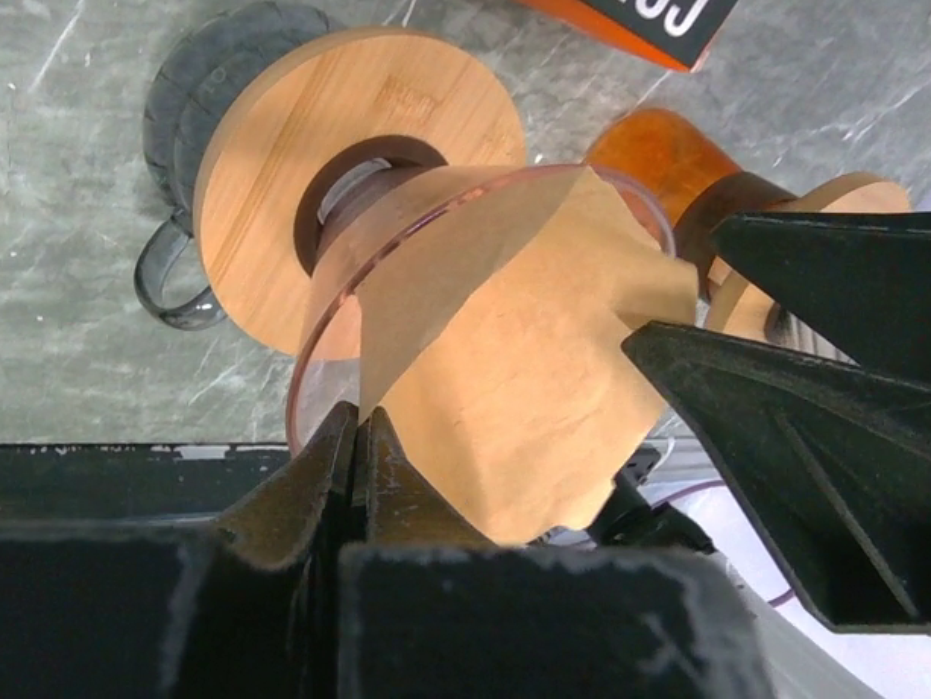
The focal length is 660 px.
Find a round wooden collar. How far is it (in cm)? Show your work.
Pixel: (375, 91)
Opposite edges: (207, 273), (468, 55)
Apparent size = sqrt((468 - 207)^2 + (273 - 55)^2) = 340 px
Physical size ≈ 10.6 cm
Distance from the camera = focal length * physical size / apparent size = 660 * 10.6 / 340 = 20.6 cm
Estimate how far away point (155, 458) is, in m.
0.39
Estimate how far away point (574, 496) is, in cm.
18.4
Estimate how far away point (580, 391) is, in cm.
17.3
